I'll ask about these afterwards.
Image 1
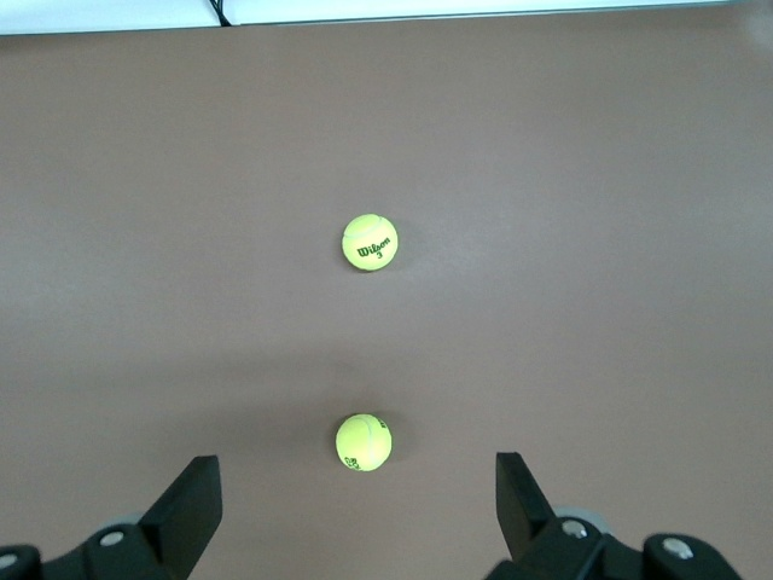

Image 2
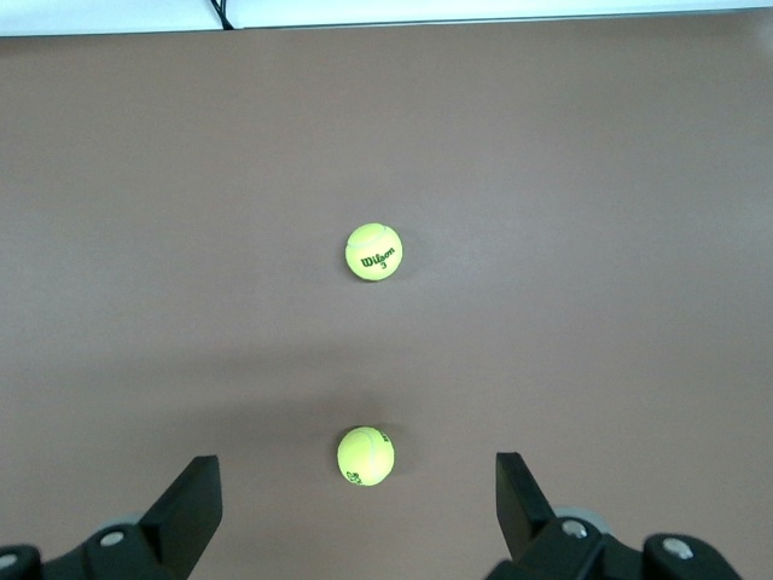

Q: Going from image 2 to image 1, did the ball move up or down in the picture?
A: down
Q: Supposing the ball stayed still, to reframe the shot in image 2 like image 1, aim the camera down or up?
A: up
